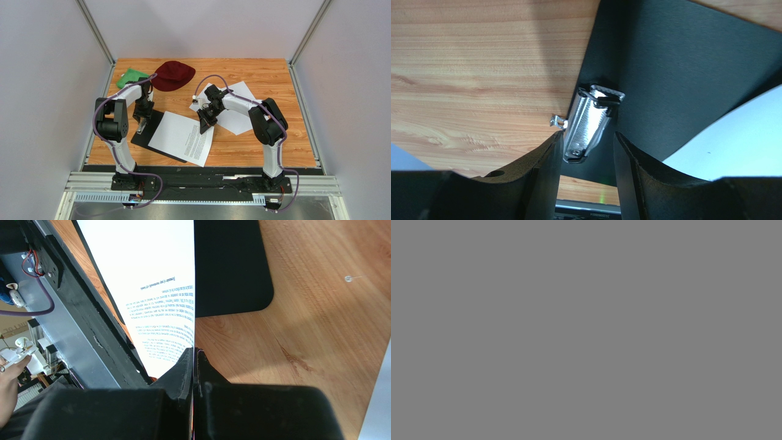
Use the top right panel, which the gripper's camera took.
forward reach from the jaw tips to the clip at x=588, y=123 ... 0.7 cm.
